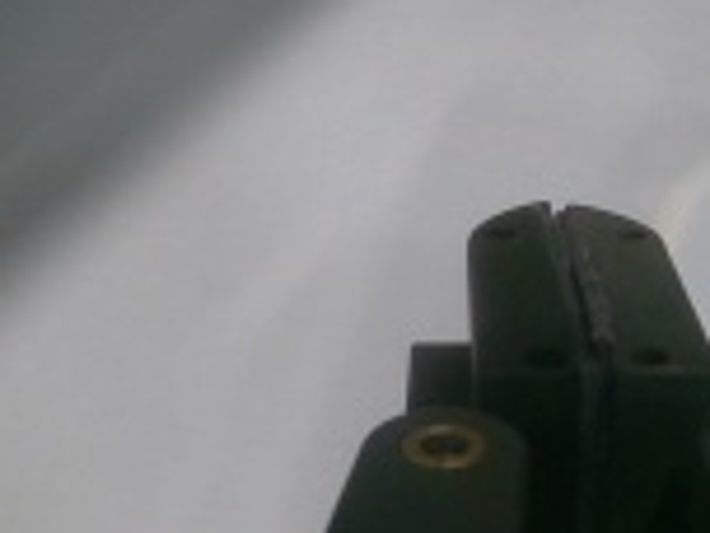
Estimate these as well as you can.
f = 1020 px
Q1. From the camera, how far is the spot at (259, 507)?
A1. 7.2 in.

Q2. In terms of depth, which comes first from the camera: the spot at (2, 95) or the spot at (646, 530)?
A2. The spot at (646, 530).

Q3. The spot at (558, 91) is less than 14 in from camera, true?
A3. Yes.

